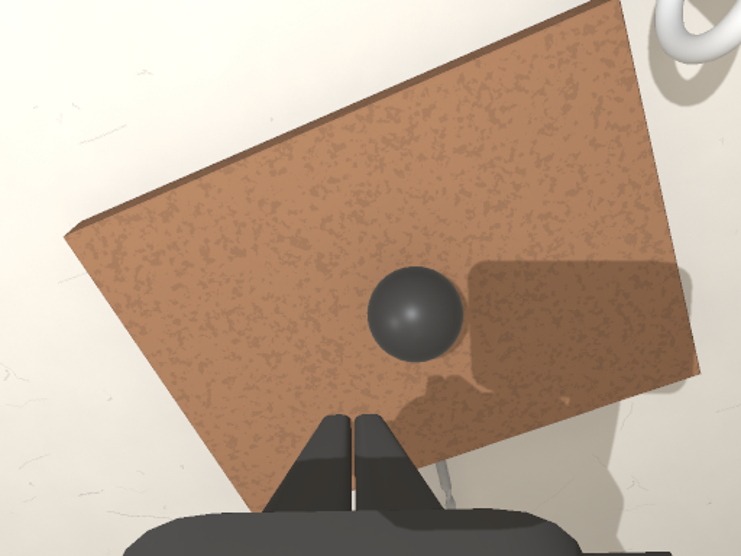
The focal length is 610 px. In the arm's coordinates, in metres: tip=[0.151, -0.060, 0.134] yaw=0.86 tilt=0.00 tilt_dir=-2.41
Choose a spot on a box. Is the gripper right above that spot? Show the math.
Box: pixel (387, 190)
Where the gripper would land: (352, 202)
Error right in the picture ≈ 0.015 m
Error up in the picture ≈ 0.005 m
Picture right, in the arm's axes = (cos(yaw), sin(yaw)) = (cos(0.86), sin(0.86)) = (0.652, 0.758)
Picture up, in the arm's axes = (-sin(yaw), cos(yaw)) = (-0.758, 0.652)
Move = error right × picture right + error up × picture up = 0.015 × (0.652, 0.758) + 0.005 × (-0.758, 0.652) = (0.006, 0.015) m
Target = tip + move = (0.151, -0.060) + (0.006, 0.015) = (0.157, -0.045) m
Distance to move = √(0.006² + 0.015²) = 0.016 m
Lined up (within 0.02 m)? 0.016 < 0.02, so yes
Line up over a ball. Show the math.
Ball: pixel (416, 314)
Where the gripper would land: (352, 202)
Error right in the picture ≈ 0.026 m
Error up in the picture ≈ -0.035 m
Picture right, in the arm's axes = (cos(yaw), sin(yaw)) = (cos(0.86), sin(0.86)) = (0.652, 0.758)
Picture up, in the arm's axes = (-sin(yaw), cos(yaw)) = (-0.758, 0.652)
Move = error right × picture right + error up × picture up = 0.026 × (0.652, 0.758) + (-0.035) × (-0.758, 0.652) = (0.043, -0.003) m
Target = tip + move = (0.151, -0.060) + (0.043, -0.003) = (0.194, -0.063) m
Distance to move = √(0.043² + (-0.003)²) = 0.043 m
Already lined up (within 0.02 m)? 0.043 ≥ 0.02, so no
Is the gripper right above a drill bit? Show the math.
Drill bit: pixel (446, 484)
Where the gripper would land: (352, 202)
Error right in the picture ≈ 0.055 m
Error up in the picture ≈ -0.181 m
Picture right, in the arm's axes = (cos(yaw), sin(yaw)) = (cos(0.86), sin(0.86)) = (0.652, 0.758)
Picture up, in the arm's axes = (-sin(yaw), cos(yaw)) = (-0.758, 0.652)
Move = error right × picture right + error up × picture up = 0.055 × (0.652, 0.758) + (-0.181) × (-0.758, 0.652) = (0.173, -0.076) m
Target = tip + move = (0.151, -0.060) + (0.173, -0.076) = (0.324, -0.136) m
Distance to move = √(0.173² + (-0.076)²) = 0.189 m
Lined up (within 0.02 m)? 0.189 ≥ 0.02, so no
